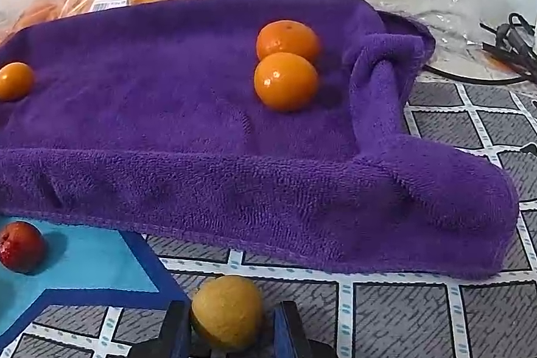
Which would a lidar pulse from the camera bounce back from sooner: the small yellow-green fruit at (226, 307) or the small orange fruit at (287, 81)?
the small yellow-green fruit
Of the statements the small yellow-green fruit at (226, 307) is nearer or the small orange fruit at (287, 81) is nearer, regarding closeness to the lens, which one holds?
the small yellow-green fruit is nearer
